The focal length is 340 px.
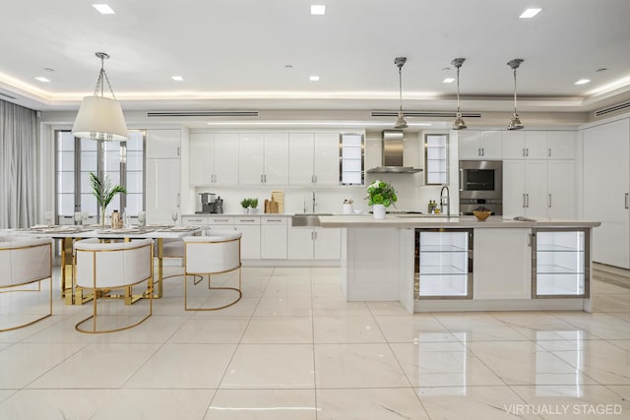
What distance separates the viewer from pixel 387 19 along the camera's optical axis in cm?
318

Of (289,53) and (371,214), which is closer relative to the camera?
(289,53)

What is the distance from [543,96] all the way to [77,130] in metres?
6.46

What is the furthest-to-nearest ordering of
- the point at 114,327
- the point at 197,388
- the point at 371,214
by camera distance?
the point at 371,214
the point at 114,327
the point at 197,388

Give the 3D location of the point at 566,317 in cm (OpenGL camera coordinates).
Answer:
(246, -105, -336)

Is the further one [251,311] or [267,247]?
[267,247]

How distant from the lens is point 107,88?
198 inches

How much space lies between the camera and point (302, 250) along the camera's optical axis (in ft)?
19.2

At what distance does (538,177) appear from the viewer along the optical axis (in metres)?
5.98

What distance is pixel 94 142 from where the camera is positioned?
6.00 metres

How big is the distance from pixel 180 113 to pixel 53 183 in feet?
8.41

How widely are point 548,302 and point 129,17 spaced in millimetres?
4945

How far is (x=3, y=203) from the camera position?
5203mm

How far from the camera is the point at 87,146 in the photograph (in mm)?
5977

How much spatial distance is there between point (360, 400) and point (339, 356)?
0.55 meters

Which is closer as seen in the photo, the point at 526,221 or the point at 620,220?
the point at 526,221

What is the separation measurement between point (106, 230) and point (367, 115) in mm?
4068

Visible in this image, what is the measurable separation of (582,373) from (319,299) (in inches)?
94.5

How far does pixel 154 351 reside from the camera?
2.54 metres

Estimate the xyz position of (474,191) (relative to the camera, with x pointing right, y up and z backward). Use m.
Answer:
(2.76, 0.32, -5.93)

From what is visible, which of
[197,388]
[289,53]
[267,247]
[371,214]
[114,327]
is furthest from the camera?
[267,247]

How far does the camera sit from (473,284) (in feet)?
11.4

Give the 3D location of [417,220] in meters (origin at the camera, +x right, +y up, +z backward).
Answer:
(1.03, -0.11, -3.43)
